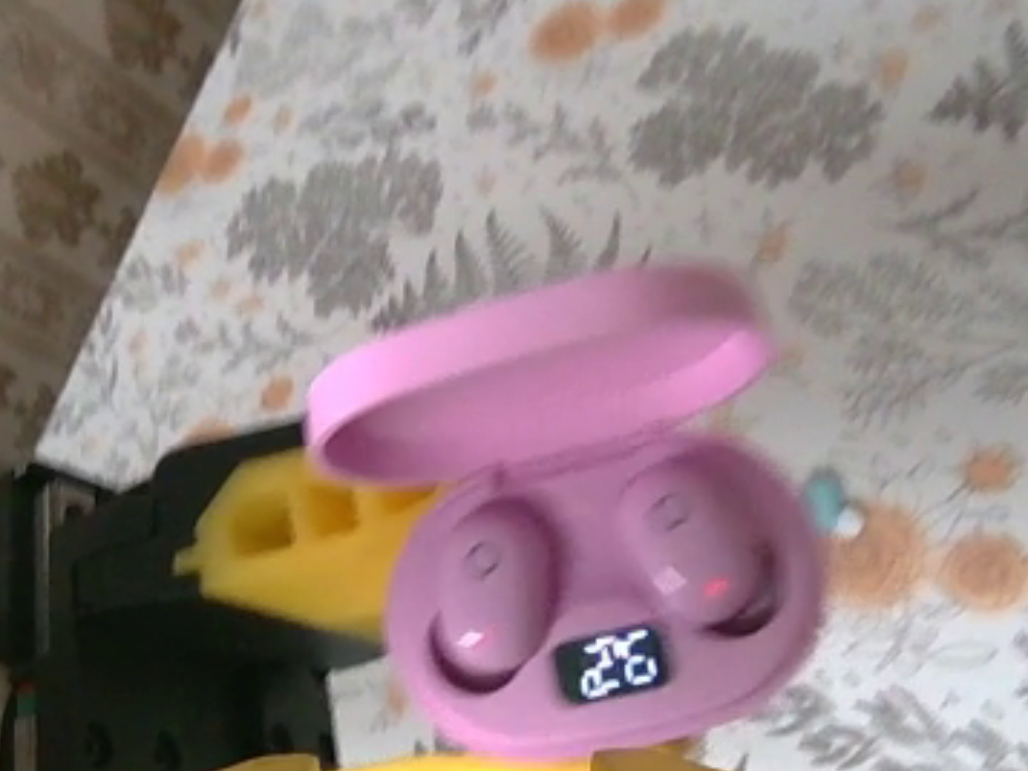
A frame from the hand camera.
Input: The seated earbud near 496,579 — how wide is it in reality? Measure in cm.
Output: 1.5
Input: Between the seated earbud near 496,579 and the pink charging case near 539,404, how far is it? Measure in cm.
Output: 2.4
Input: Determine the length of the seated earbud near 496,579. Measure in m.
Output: 0.025
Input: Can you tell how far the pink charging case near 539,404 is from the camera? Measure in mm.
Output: 152
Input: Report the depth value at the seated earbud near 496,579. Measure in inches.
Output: 5.8
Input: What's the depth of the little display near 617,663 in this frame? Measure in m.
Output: 0.143
